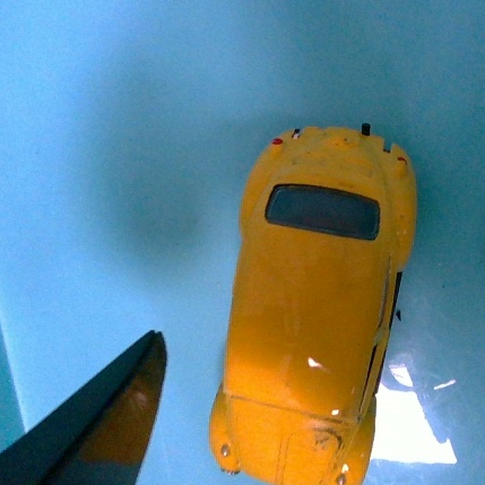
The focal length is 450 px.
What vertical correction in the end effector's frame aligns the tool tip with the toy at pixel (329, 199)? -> up by 2.6 cm
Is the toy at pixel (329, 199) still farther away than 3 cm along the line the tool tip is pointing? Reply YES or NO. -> NO
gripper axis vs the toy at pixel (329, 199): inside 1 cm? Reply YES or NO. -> NO
